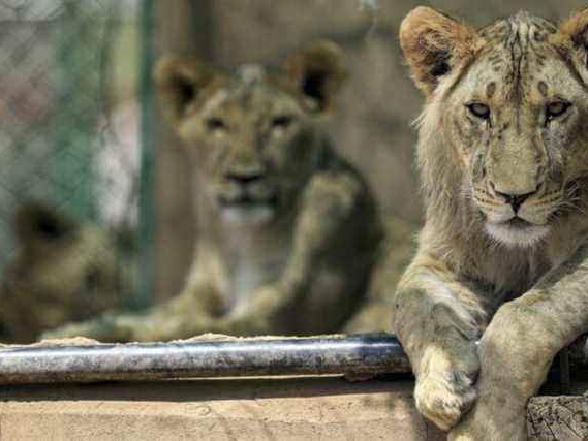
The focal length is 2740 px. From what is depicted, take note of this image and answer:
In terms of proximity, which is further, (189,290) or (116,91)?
(116,91)

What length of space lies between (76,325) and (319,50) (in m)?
1.49

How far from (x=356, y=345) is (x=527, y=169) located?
0.50m

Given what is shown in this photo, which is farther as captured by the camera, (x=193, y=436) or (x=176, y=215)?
(x=176, y=215)

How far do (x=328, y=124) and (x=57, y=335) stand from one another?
192 centimetres

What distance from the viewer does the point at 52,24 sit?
1233cm

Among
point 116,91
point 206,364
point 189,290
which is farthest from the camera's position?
point 116,91

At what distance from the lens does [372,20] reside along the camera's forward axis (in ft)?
36.8

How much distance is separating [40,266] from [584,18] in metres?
7.37

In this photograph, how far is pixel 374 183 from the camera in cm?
1182

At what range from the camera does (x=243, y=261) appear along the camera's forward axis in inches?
451

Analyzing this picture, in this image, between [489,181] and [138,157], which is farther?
[138,157]

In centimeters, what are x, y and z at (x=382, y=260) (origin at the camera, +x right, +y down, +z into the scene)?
(36, 16, 1111)

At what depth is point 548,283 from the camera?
221 inches

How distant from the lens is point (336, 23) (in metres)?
11.7

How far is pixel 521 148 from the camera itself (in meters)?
5.55

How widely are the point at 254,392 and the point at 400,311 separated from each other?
0.35 metres

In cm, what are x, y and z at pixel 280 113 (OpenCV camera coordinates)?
(-5, -44, 1116)

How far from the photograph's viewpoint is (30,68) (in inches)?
566

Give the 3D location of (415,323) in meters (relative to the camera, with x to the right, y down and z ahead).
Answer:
(0.25, 0.21, 5.56)

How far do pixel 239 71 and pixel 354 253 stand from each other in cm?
96

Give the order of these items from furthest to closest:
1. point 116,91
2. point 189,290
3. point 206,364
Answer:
point 116,91
point 189,290
point 206,364

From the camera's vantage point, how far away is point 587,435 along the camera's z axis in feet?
16.2
